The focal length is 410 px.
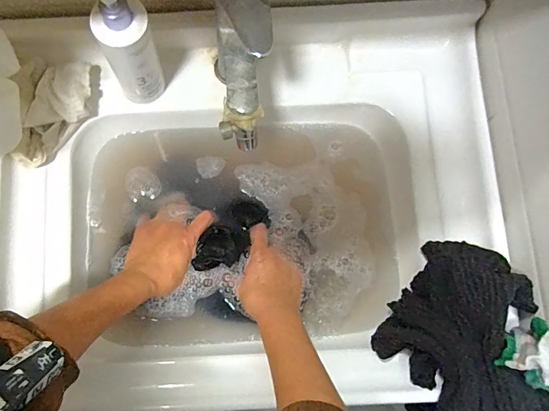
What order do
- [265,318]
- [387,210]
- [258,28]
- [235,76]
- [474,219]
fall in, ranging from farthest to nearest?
[387,210] > [474,219] > [265,318] > [235,76] > [258,28]

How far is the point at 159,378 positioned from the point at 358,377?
0.23 m

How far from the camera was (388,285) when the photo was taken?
1.784ft

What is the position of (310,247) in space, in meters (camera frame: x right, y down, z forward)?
(0.045, 0.056, 0.542)

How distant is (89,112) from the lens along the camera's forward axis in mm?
505

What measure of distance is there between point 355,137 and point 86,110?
357 millimetres

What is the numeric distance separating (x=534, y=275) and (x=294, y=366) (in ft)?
0.88

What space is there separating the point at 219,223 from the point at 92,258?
0.574ft

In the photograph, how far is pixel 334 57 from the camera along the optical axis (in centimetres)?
55.5

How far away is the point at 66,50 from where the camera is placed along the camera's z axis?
0.49 meters

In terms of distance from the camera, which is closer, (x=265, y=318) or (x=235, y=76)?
(x=235, y=76)

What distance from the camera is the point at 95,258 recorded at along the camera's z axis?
0.52 metres

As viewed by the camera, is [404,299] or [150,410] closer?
[150,410]

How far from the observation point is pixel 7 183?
45.4cm

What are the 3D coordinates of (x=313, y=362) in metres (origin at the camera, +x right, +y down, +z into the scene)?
(0.038, 0.159, 0.414)

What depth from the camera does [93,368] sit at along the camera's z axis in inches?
17.23

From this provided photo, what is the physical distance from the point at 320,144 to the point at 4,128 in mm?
385

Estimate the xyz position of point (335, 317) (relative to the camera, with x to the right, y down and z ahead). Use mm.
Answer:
(75, 142, 527)

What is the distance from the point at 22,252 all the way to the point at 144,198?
16.2 centimetres

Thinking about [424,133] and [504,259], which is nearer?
[504,259]

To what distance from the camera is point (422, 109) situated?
1.790ft

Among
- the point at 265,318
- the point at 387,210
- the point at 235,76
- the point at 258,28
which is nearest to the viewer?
the point at 258,28

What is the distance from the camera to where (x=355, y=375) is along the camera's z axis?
1.531 feet
